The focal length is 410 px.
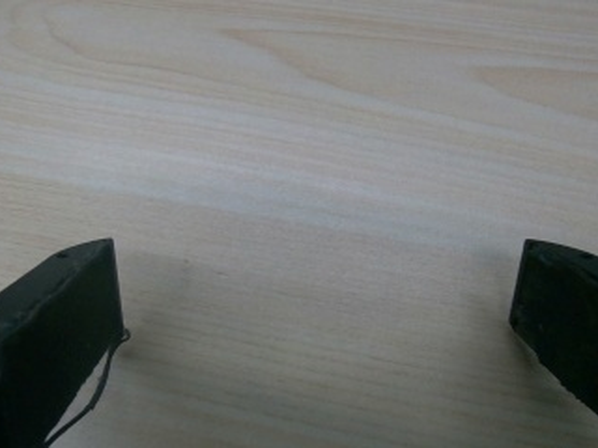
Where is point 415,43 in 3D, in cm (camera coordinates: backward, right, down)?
(-14.3, 4.1, -6.3)

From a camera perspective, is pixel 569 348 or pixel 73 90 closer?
pixel 569 348

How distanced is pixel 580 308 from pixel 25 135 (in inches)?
5.95

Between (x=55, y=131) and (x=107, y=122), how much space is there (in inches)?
0.66

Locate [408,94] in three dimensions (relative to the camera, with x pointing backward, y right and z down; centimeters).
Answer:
(-13.3, 3.5, -4.2)

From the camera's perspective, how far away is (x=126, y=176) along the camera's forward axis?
119 millimetres

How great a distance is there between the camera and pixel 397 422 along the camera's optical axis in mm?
92

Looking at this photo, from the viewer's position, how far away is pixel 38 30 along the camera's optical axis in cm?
14.4

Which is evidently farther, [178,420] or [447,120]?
[447,120]

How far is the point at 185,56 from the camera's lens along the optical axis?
13.9 cm

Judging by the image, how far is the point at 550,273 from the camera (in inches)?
3.03

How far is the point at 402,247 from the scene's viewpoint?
11.1cm

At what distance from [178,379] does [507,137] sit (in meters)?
0.12

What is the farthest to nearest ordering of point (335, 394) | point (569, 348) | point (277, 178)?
point (277, 178) > point (335, 394) > point (569, 348)

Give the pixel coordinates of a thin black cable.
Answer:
(94,396)

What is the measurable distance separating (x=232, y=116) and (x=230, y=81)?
1.5 centimetres

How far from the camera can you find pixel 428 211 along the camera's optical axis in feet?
0.38

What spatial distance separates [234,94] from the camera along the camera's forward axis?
0.13 metres
